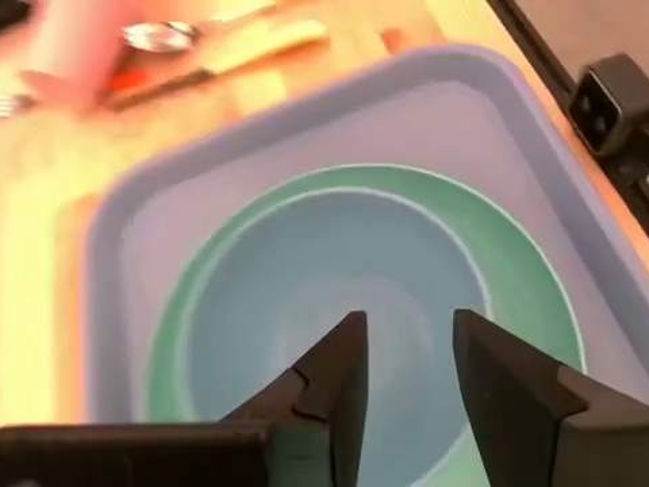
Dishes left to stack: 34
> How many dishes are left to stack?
34 dishes
> Give the 3D distance separating the spot at <273, 378> and the blue bowl at <334, 271>.
2.9 inches
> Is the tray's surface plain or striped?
Plain
> Depth-wise, the spot at <288, 375> or the spot at <626, 186>: which comes first?
The spot at <288, 375>
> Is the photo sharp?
No, it is blurry, especially toward the upper left.
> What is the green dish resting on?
Tray
> From the camera, how far is the blue bowl at <334, 271>?
10.4 inches
